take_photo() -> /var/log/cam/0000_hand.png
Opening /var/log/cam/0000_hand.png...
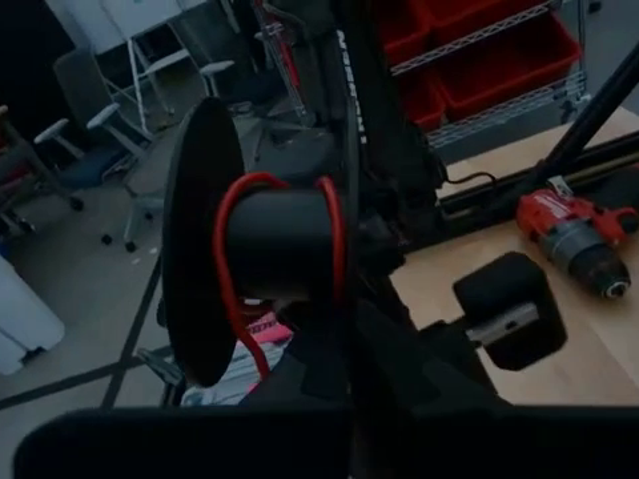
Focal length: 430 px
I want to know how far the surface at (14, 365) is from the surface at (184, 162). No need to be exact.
Approx. 9 feet.
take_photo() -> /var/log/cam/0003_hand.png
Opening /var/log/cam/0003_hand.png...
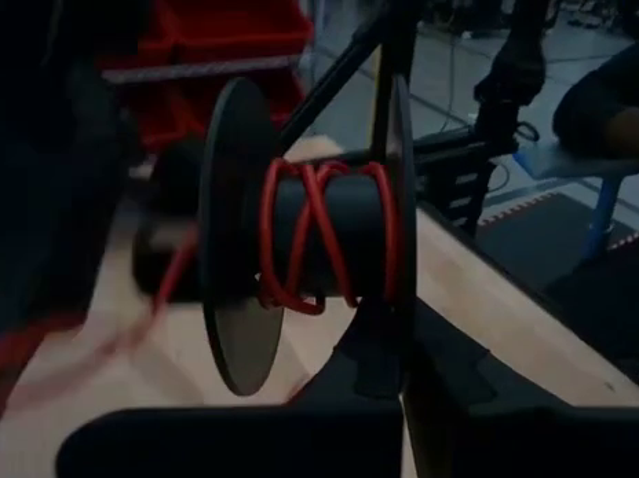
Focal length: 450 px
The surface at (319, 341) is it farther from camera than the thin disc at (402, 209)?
Yep.
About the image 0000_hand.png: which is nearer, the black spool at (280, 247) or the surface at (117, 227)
The black spool at (280, 247).
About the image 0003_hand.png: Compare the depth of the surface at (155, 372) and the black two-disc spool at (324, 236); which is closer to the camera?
The black two-disc spool at (324, 236).
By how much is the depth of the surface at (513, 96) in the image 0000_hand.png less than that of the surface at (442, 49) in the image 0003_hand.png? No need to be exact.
9 feet.
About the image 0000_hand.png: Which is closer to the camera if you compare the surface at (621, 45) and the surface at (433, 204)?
The surface at (433, 204).
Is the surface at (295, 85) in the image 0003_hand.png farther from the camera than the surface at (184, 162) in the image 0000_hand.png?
Yep.
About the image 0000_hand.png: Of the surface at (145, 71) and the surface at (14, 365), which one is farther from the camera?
The surface at (145, 71).
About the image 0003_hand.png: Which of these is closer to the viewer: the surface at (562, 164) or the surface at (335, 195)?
The surface at (335, 195).
